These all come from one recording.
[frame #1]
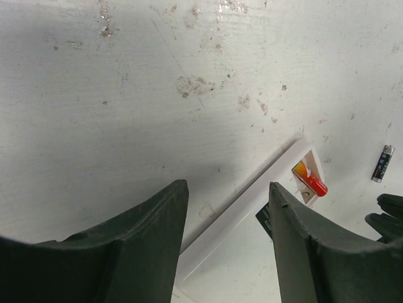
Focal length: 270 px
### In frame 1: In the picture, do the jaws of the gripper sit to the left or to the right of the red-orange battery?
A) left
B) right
A

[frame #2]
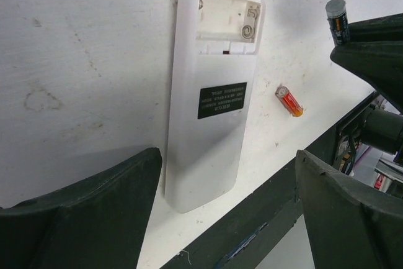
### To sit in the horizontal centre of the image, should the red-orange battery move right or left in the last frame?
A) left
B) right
A

